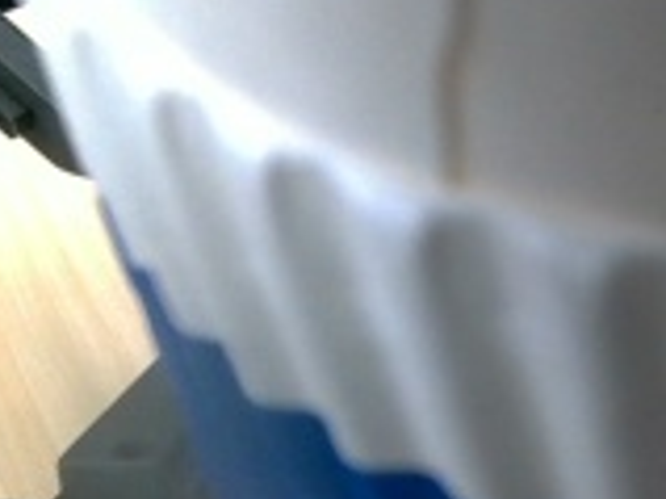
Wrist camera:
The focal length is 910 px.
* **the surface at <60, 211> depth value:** 0.479 metres
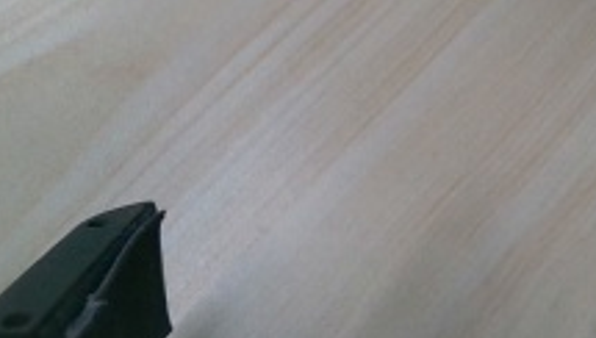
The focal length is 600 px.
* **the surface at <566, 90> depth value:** 0.150 metres
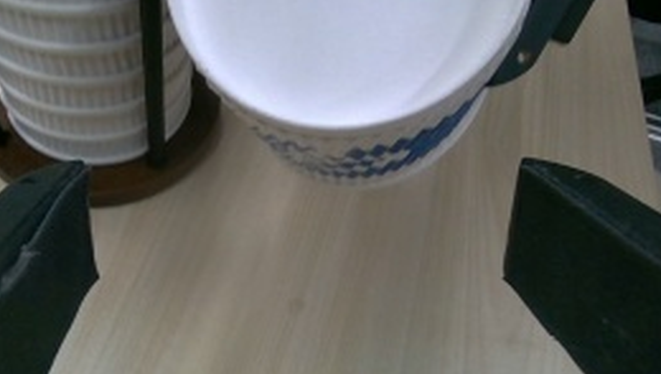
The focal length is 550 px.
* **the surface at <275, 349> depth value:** 0.197 metres
